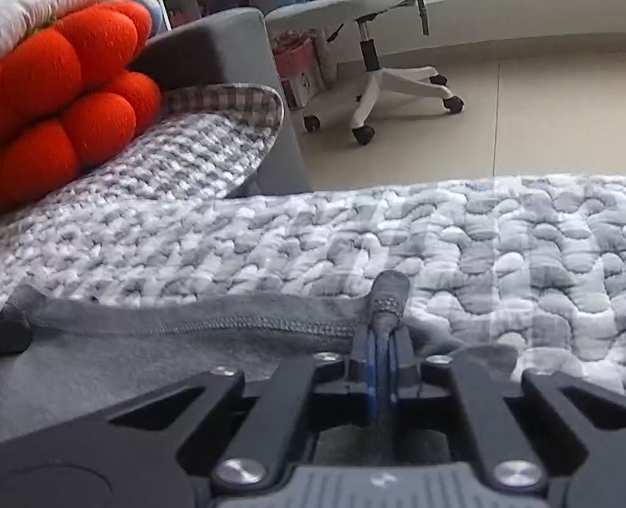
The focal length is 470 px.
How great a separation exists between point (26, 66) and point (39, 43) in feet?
0.127

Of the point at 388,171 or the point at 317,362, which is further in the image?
the point at 388,171

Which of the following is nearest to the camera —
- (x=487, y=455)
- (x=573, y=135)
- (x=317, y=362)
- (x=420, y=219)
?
(x=487, y=455)

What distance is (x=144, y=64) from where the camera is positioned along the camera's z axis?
759 mm

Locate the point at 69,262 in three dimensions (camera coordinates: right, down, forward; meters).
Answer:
(-0.199, 0.009, 0.347)

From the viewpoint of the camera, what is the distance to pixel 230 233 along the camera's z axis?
0.304 m

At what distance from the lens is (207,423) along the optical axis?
7.4 cm

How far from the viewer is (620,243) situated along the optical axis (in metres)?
0.184

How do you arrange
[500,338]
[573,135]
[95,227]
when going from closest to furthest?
[500,338] < [95,227] < [573,135]

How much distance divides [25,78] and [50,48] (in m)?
0.055

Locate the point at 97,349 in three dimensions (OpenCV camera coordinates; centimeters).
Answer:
(-10.3, 4.6, 20.4)

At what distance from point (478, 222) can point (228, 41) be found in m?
0.655

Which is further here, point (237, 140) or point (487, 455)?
point (237, 140)

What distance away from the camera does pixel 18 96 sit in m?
0.551

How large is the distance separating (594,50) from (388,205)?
2.062m

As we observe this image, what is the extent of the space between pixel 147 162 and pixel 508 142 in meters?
0.988

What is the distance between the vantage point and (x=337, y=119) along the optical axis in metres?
1.711

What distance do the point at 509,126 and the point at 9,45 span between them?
1291mm

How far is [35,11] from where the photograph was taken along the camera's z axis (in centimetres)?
57.5

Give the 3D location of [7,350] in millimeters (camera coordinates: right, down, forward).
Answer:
(-165, 53, 211)

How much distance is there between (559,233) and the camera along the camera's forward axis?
204mm

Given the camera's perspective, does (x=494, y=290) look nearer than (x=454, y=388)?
No

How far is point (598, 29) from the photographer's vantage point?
1641 mm
